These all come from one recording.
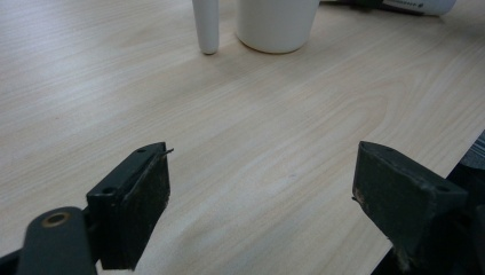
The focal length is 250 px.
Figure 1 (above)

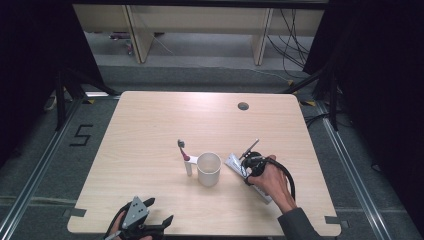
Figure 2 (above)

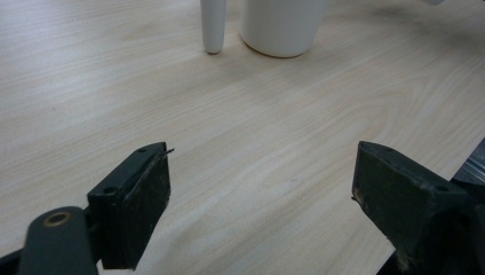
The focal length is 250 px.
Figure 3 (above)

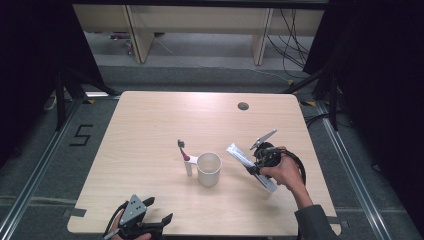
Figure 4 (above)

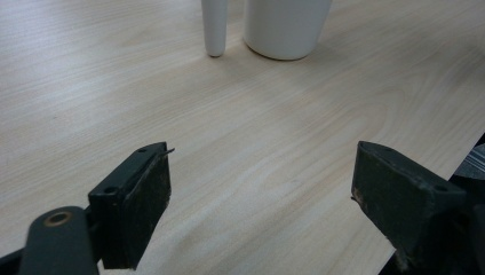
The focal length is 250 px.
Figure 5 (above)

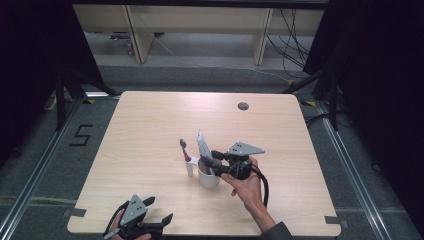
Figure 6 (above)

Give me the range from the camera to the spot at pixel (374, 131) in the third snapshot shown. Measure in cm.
18

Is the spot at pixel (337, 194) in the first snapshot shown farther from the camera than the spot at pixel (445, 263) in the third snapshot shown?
yes

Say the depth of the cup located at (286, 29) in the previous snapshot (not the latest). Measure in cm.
20

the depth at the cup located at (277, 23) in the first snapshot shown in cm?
20

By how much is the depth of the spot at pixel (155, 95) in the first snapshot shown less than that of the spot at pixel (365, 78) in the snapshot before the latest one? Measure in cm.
4

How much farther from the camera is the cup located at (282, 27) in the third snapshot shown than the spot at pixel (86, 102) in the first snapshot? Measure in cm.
3

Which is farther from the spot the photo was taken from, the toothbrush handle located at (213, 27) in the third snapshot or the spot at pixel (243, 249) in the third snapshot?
toothbrush handle located at (213, 27) in the third snapshot

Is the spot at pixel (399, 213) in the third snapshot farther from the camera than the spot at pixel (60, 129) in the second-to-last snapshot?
no

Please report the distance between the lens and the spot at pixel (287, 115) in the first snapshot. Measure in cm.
17

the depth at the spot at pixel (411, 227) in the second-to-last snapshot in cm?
7

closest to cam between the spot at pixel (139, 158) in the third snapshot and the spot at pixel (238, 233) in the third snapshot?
spot at pixel (139, 158) in the third snapshot

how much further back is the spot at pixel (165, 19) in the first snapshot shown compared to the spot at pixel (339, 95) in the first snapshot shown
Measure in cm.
6

